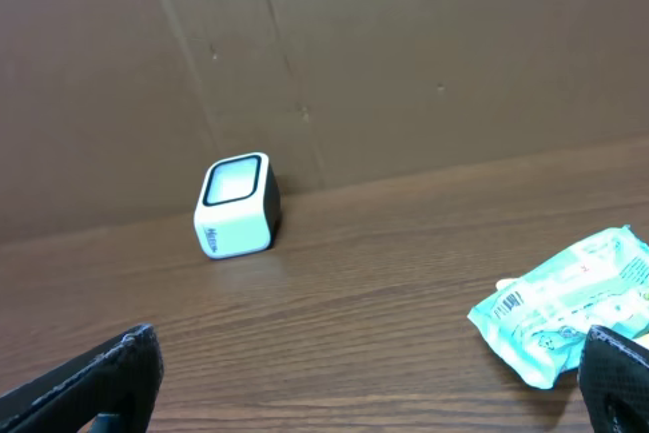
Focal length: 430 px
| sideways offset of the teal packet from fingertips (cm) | right: 15 |
